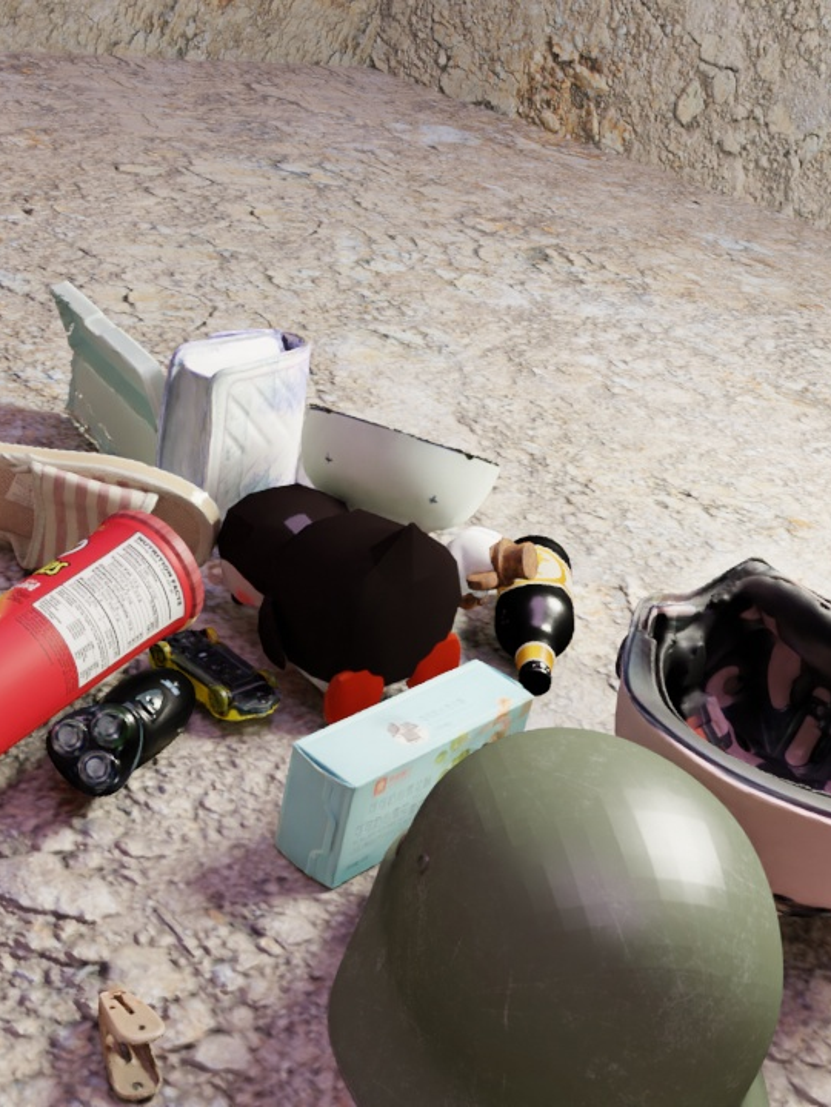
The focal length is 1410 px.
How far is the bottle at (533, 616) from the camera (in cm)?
104.8
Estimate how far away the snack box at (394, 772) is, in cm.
84.3
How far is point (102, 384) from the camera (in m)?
1.177
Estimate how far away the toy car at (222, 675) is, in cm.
93.3
